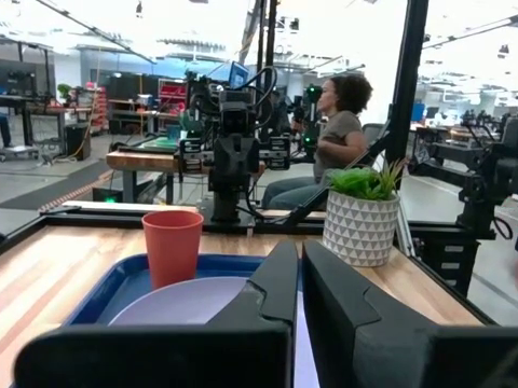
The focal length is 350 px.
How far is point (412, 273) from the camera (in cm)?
61.2
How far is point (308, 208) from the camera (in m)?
0.75
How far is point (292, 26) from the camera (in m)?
4.47
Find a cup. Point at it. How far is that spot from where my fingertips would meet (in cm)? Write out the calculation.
Where the fingertips would meet: at (307, 258), depth ≈ 11.0 cm
Cup: at (161, 233), depth ≈ 44.3 cm
Ahead = object depth - fingertip depth = 44.3 - 11.0 = 33.3 cm
Right of the fingertips ≈ -15.5 cm
Down from the fingertips ≈ 2.7 cm
Straight-line distance = √(ahead² + right² + down²) = √(33.3² + (-15.5)² + 2.7²) = 36.8 cm
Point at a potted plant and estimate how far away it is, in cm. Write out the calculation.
Location: (363, 205)
Edge pixels: (326, 207), (398, 215)
Size in pixels = √((398 - 326)² + (215 - 207)²) = 72 px
Actual size ≈ 12.6 cm
Distance from the camera = focal length · actual size / size in pixels = 350 · 12.6 / 72 = 61.2 cm
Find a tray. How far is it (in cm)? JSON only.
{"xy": [123, 285], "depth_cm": 50.1}
